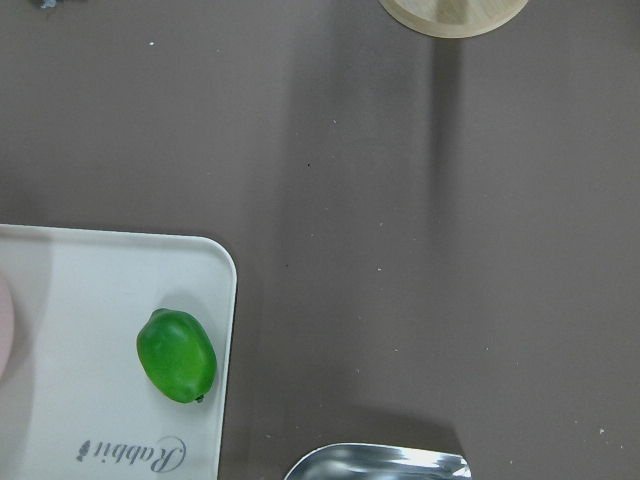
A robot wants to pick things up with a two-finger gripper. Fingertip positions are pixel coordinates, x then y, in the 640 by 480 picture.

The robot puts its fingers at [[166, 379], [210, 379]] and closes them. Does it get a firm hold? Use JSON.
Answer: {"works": false, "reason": "too_narrow"}

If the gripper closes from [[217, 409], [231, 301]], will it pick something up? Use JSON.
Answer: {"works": false, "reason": "slips"}

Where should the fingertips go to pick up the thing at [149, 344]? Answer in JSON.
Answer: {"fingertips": [[134, 380], [236, 326]]}

